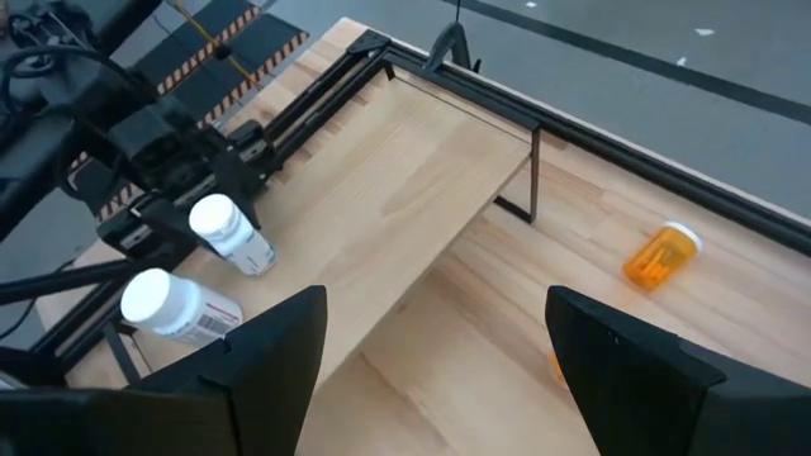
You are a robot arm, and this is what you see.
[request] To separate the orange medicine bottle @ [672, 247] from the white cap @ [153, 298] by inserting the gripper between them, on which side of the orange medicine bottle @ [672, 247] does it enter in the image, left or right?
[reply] left
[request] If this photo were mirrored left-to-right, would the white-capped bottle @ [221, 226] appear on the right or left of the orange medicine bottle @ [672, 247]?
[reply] right
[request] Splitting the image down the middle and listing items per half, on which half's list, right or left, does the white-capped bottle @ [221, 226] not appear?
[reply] right
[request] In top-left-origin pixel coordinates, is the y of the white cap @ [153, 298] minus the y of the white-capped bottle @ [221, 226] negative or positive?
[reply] positive
